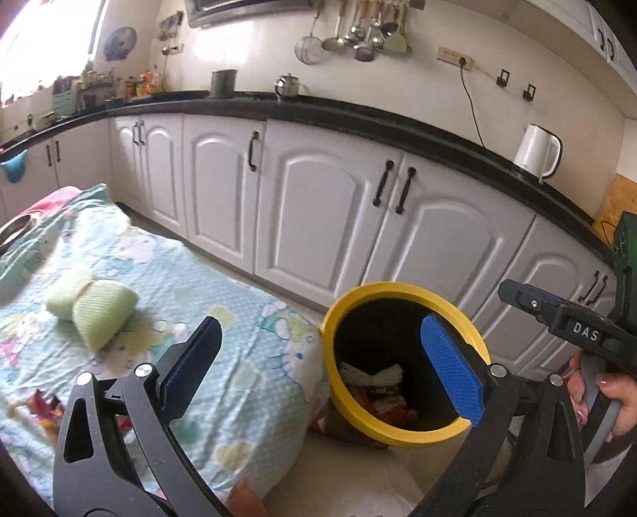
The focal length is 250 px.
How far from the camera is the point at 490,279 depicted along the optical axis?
577mm

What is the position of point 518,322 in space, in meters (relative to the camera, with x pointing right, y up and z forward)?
(0.670, -0.232, 0.590)

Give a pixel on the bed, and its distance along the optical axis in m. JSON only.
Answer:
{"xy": [255, 401], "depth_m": 0.169}

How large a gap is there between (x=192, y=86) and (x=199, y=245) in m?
1.163

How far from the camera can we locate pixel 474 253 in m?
0.569

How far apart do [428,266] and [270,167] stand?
0.544 metres

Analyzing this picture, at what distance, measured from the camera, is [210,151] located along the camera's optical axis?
751mm

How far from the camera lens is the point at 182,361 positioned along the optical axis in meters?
0.071

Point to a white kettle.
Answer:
(535, 151)

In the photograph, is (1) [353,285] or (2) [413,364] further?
(1) [353,285]

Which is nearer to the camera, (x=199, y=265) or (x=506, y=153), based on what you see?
(x=199, y=265)

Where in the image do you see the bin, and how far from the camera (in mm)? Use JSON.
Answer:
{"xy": [402, 435], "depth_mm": 196}

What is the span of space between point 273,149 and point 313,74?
2.178 ft

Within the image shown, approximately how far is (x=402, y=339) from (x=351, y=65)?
113.7 cm

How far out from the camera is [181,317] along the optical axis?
0.219 meters

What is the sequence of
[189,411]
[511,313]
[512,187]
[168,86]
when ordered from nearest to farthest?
[189,411] → [512,187] → [511,313] → [168,86]

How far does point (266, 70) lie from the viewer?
1033 mm

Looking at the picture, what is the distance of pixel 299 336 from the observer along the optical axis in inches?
9.40

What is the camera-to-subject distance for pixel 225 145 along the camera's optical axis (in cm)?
71.7

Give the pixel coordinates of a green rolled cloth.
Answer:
(93, 308)

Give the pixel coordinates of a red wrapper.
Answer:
[45,408]

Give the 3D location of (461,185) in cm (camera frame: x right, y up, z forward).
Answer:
(34.7, 16.5, 50.6)
